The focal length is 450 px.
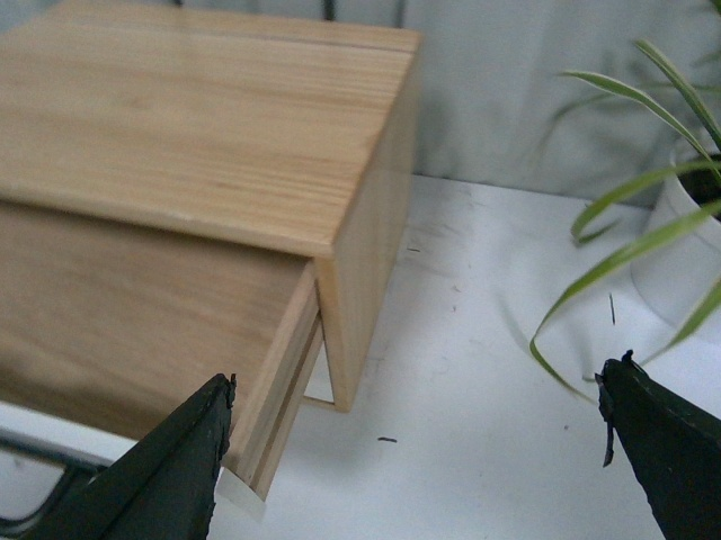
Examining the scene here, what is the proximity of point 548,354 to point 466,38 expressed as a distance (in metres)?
0.317

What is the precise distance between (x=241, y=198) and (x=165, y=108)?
12.0cm

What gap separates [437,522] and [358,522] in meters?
0.060

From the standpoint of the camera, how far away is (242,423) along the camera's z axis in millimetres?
191

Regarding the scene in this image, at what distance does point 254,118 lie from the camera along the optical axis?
0.299 meters

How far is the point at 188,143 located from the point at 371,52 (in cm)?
17.9

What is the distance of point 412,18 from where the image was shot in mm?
423

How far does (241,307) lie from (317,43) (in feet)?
0.785

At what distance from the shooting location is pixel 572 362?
1.401ft

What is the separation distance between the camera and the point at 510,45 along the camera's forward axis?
1.406ft

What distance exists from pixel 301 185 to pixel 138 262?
0.152 metres

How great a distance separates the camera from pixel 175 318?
0.292m

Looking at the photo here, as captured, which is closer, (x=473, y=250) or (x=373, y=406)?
(x=373, y=406)

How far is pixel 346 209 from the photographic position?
239mm

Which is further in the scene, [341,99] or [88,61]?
[88,61]

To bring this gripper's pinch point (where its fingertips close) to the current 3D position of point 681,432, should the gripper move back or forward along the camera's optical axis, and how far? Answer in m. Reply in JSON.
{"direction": "back", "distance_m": 0.023}

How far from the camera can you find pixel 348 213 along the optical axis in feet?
0.780

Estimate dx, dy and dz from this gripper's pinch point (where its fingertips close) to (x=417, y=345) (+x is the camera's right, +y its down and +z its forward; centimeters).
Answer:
(4.7, 4.6, 33.8)

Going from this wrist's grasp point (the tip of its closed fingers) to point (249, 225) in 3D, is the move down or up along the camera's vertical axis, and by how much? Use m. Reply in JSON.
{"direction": "up", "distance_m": 0.048}

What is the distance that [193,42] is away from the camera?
382 millimetres

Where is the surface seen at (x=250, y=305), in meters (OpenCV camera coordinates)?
(-0.073, 0.020, 0.299)

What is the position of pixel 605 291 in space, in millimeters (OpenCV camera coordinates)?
(265, 18, 483)

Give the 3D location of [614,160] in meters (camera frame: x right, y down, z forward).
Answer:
(0.284, -0.129, 0.499)

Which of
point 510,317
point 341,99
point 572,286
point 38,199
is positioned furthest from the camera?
point 510,317

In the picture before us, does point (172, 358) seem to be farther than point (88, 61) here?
No

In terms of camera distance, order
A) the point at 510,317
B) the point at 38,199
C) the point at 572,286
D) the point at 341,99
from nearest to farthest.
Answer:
the point at 38,199, the point at 341,99, the point at 572,286, the point at 510,317

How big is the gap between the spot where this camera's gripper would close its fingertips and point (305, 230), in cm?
14.0
